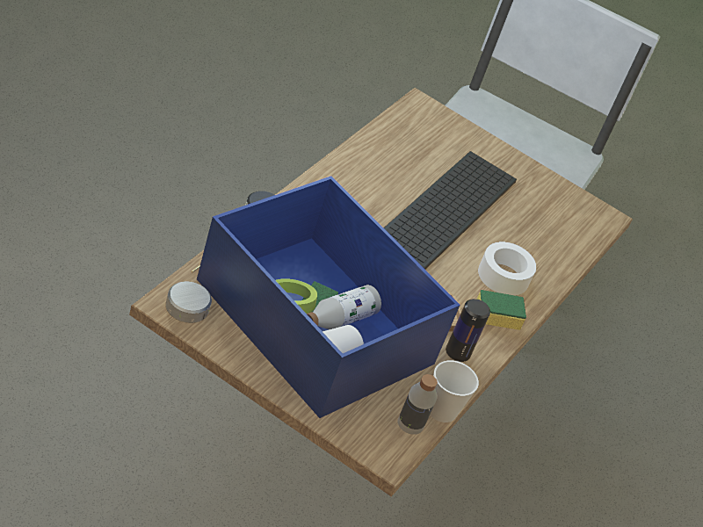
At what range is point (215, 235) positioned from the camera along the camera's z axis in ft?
9.198

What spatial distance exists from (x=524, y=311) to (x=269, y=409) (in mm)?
609

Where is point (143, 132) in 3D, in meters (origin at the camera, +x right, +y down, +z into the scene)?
(-0.607, -0.384, 4.286)

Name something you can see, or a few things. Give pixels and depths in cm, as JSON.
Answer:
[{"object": "keyboard", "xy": [448, 207], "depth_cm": 324.2}]

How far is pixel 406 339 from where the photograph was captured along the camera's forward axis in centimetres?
273.6

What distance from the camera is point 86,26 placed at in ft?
15.044

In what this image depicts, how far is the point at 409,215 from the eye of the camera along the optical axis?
3187 mm

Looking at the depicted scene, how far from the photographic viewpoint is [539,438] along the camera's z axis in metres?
3.802

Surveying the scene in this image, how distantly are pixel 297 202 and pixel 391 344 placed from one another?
0.402 meters

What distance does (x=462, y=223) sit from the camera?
126.57 inches

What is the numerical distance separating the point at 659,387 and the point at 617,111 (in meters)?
0.783

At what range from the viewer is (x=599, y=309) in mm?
4233

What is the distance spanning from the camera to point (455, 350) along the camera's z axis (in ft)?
9.528

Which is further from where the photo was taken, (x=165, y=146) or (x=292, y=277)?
(x=165, y=146)

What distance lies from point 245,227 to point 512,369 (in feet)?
4.298

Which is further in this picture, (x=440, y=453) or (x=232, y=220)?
(x=440, y=453)

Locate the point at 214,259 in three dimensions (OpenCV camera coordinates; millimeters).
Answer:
(-263, -8, 2831)

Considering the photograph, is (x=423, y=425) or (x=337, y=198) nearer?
(x=423, y=425)
